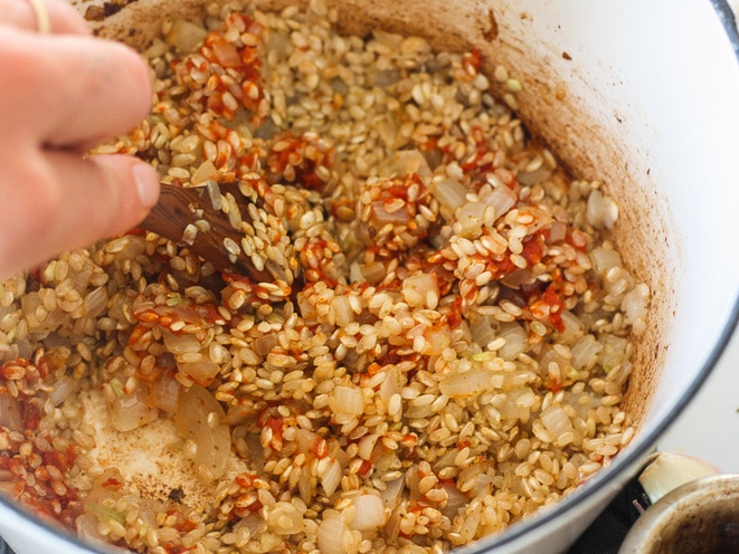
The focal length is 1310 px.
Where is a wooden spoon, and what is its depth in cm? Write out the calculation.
Pixel: (201, 238)
Endpoints: (161, 196), (275, 278)
Size in pixels = sqrt((275 - 161)^2 + (278 - 196)^2) = 140 px
Actual size ≈ 4.8 cm
Depth = focal length * actual size / size in pixels = 1310 * 4.8 / 140 = 44.9 cm
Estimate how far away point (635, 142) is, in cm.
47.3
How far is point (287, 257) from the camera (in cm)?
47.4
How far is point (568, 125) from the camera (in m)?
0.509
